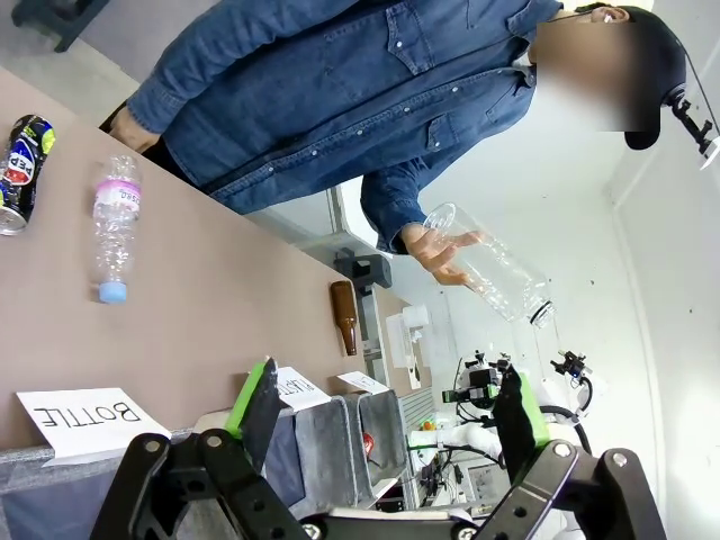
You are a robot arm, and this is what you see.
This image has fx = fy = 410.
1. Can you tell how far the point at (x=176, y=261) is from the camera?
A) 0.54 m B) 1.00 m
A) 0.54 m
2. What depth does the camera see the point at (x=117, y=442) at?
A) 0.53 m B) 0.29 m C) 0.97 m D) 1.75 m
B) 0.29 m
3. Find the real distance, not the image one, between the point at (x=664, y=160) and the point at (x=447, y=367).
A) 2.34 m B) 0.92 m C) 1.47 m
A) 2.34 m
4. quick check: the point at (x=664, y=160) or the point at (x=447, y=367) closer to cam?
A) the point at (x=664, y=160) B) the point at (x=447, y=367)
A) the point at (x=664, y=160)
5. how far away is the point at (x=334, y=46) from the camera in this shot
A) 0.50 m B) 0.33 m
A) 0.50 m
